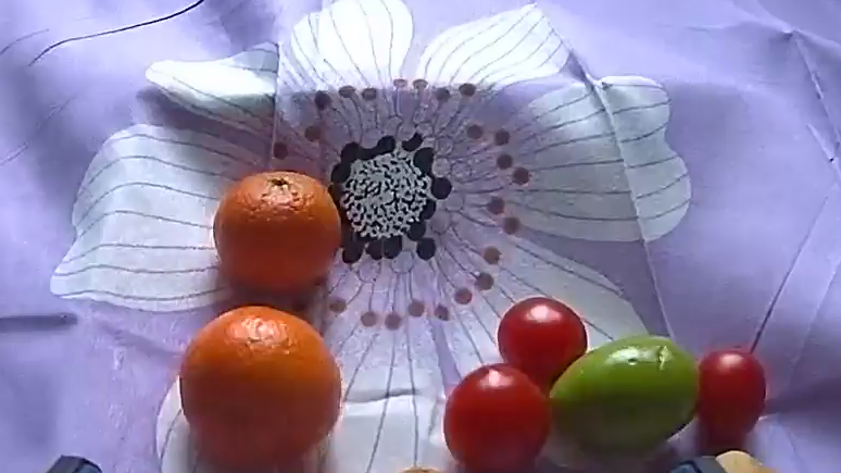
<question>Given a 7.2 cm finger opening, is the red tomato seen at (499, 414) narrow enough? Return a boolean.</question>
<answer>True</answer>
<question>Does the green tomato seen at (625, 395) need to be pushed right or left to be horizontally centred in the photo?</question>
<answer>Left</answer>
<question>Which 3D move takes the red tomato seen at (499, 414) to the green tomato seen at (625, 395), stated as camera left/right, up/down and forward/back distances? Roughly is fine.</question>
<answer>4 cm to the right, 0 cm up and 0 cm forward</answer>
